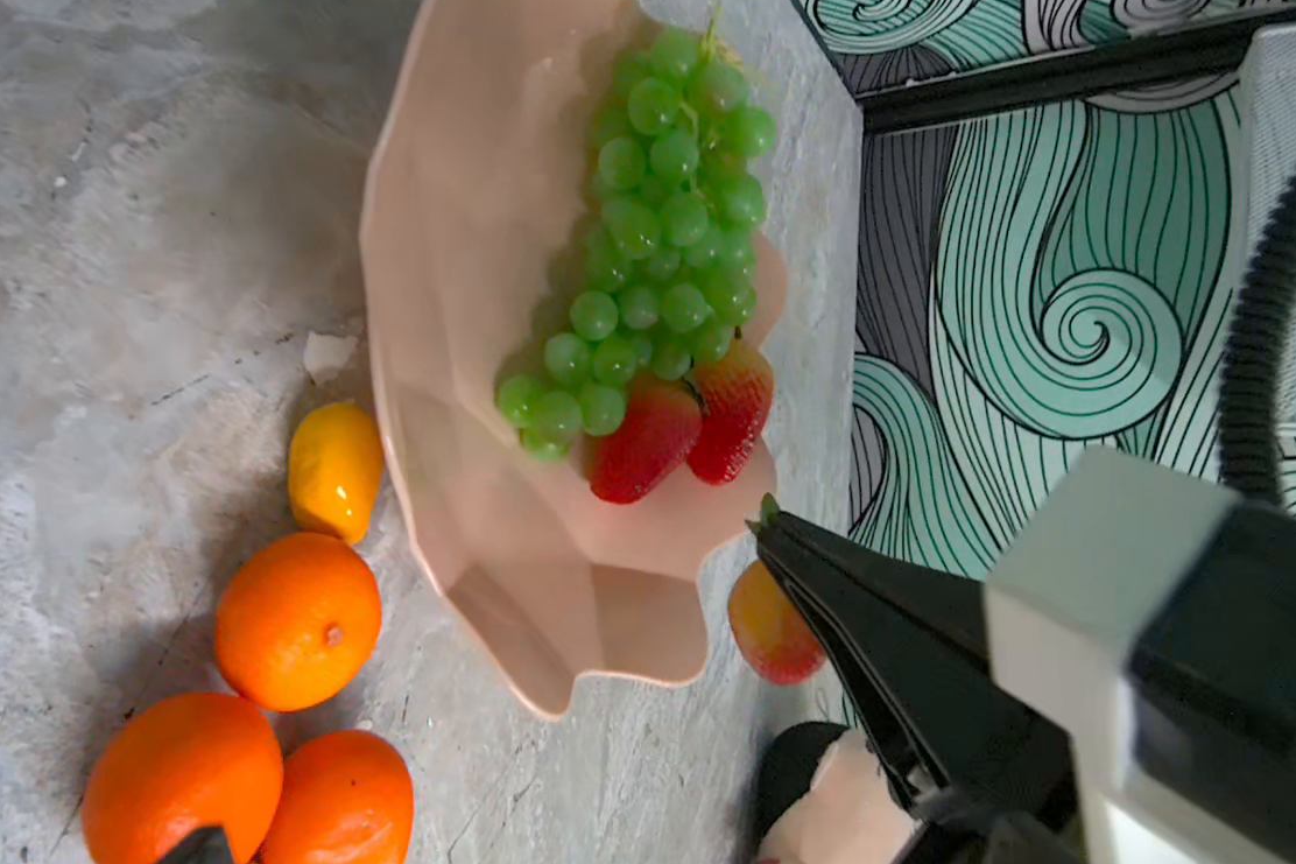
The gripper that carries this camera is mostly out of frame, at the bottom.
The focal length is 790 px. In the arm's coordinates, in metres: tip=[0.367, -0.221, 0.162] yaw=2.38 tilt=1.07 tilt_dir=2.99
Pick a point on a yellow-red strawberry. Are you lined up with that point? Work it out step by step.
Yellow-red strawberry: pixel (761, 636)
Spot straight below the gripper: (42, 676)
Gap right in the image ≈ 0.136 m
Gap up in the image ≈ -0.003 m
Image right, in the arm's axes = (cos(yaw), sin(yaw)) = (cos(2.38), sin(2.38)) = (-0.724, 0.690)
Image up, in the arm's axes = (-sin(yaw), cos(yaw)) = (-0.690, -0.724)
Move = gap right · image right + gap up · image up = 0.136 · (-0.724, 0.690) + (-0.003) · (-0.690, -0.724) = (-0.096, 0.096) m
New position = tip + move = (0.367, -0.221) + (-0.096, 0.096) = (0.271, -0.125) m
Length of the move = √((-0.096)² + 0.096²) = 0.136 m
Lined up (within 0.02 m)? 0.136 ≥ 0.02, so no
